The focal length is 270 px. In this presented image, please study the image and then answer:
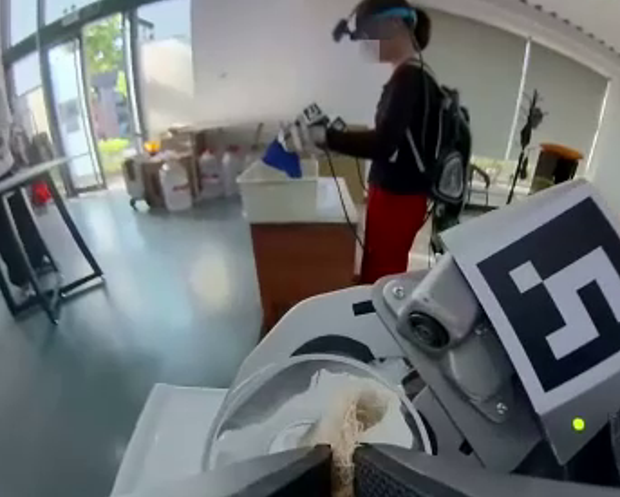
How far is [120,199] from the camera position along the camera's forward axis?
129.37 inches

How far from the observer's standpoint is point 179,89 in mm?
3283

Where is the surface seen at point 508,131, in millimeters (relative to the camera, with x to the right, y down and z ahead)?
(2706, -1789, 3253)

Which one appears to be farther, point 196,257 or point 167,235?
point 167,235

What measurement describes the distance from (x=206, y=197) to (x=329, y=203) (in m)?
2.396

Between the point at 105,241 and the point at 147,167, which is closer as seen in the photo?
the point at 105,241

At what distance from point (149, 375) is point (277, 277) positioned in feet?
2.145

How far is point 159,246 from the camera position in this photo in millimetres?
1974

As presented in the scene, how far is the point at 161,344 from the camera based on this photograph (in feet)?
3.607

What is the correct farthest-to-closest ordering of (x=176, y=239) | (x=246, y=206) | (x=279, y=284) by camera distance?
(x=176, y=239) > (x=279, y=284) > (x=246, y=206)

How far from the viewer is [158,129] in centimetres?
348.9

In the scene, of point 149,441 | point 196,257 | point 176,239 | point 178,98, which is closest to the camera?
point 149,441

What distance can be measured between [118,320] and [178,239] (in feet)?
3.143

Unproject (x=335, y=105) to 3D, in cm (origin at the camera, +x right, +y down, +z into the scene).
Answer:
(26.9, -170.0, 316.6)

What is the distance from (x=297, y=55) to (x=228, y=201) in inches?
71.96

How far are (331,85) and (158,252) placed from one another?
2.590m

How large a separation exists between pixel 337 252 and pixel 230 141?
2605 mm

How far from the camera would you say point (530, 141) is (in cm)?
326.5

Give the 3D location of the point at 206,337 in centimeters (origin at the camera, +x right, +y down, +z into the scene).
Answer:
(-46.6, 37.9, 114.8)

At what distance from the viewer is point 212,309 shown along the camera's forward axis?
1.319m

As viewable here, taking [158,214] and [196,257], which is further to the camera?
[158,214]

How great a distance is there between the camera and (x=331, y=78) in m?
3.036

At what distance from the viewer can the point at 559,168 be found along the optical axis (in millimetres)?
2949
